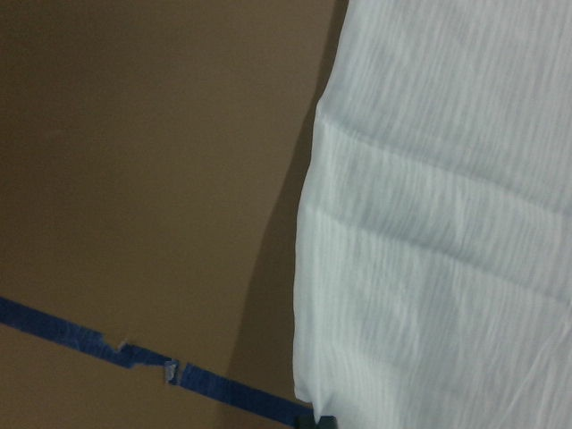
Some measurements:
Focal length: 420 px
How far away from the viewer does the spot at (x=383, y=332) sit? Don't use digits.
One hundred ninety-one millimetres
Can you tell how far the spot at (x=170, y=374) is from the camera? Don't use digits.
One hundred seventy-seven millimetres
Determine whether the spot at (x=487, y=353) or the spot at (x=25, y=352) is closer to the camera.
The spot at (x=25, y=352)
What is the distance between the camera and the spot at (x=192, y=298)? Don't use digits.
One hundred eighty-one millimetres
How far does the spot at (x=363, y=235) lie from the point of view of this shot? Don't use digits.
One hundred ninety-four millimetres
What's the depth of the spot at (x=139, y=405) in this frame? Don't use digits.
One hundred seventy-four millimetres
distance the spot at (x=383, y=332) and the spot at (x=25, y=352)
Don't use digits.
One hundred fifty-three millimetres
Give an estimate of the distance between the spot at (x=139, y=405) and the spot at (x=170, y=374). Don't use digits.
Seventeen millimetres
